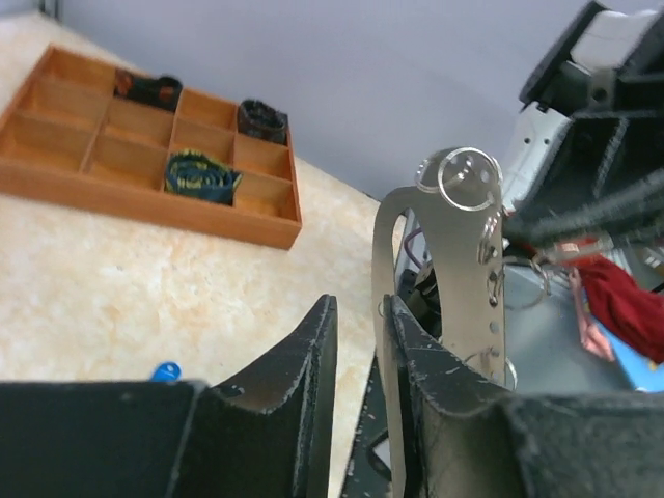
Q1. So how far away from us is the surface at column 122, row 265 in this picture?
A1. Around 19.6 in.

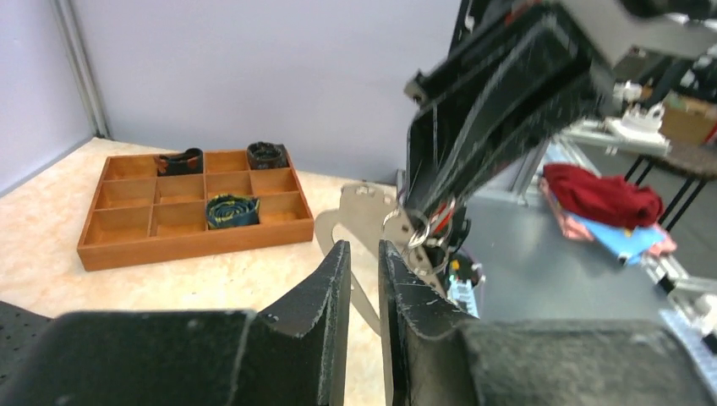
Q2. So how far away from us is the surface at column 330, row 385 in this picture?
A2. Around 2.8 in.

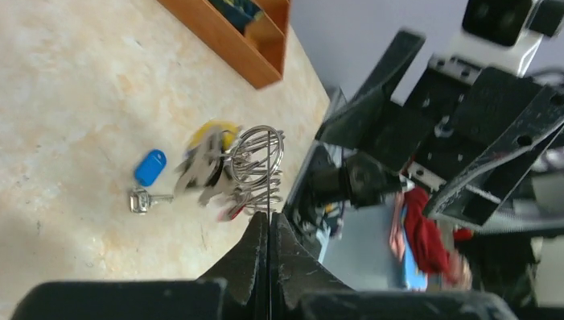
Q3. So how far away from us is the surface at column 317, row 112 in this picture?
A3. Around 28.4 in.

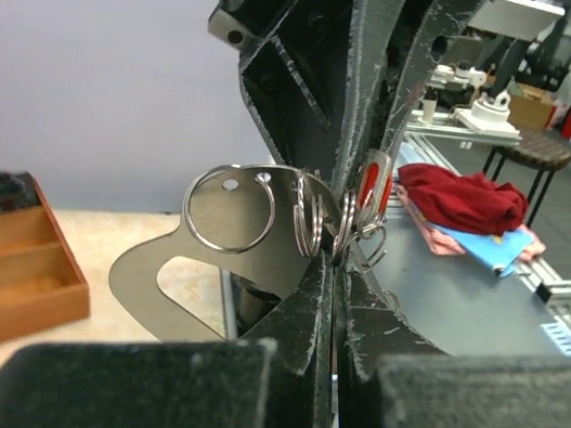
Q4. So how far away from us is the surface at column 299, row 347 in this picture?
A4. Around 3.0 in.

